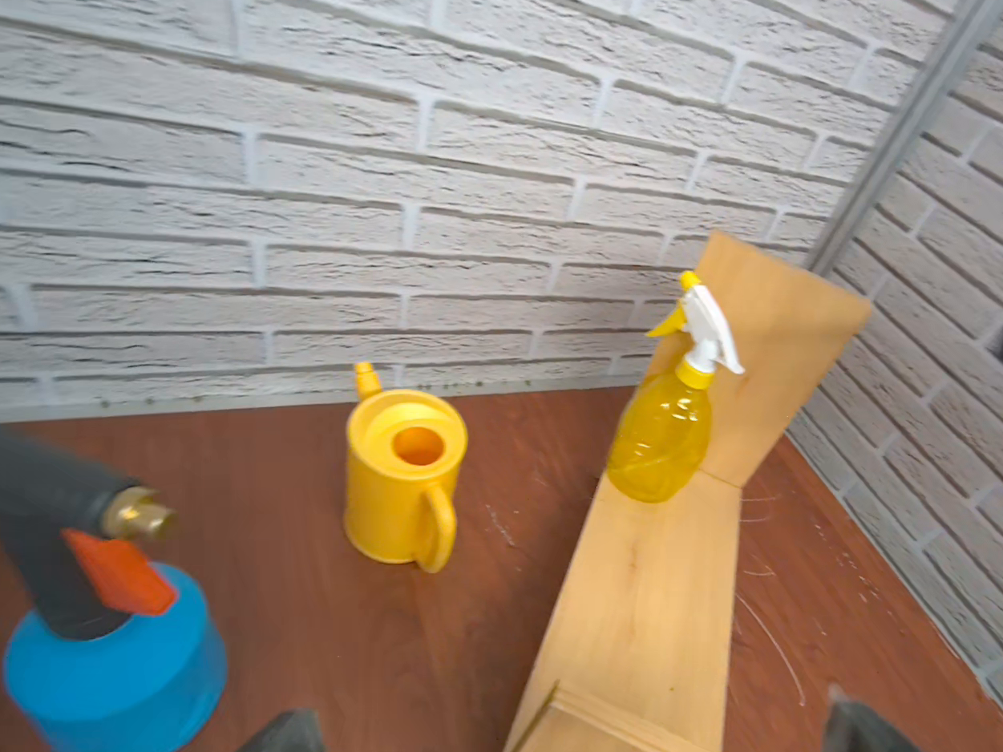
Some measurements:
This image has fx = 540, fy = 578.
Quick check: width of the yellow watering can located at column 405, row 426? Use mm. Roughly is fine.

roughly 85 millimetres

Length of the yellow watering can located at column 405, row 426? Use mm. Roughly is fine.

roughly 147 millimetres

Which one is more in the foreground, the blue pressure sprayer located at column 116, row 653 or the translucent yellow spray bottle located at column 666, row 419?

the blue pressure sprayer

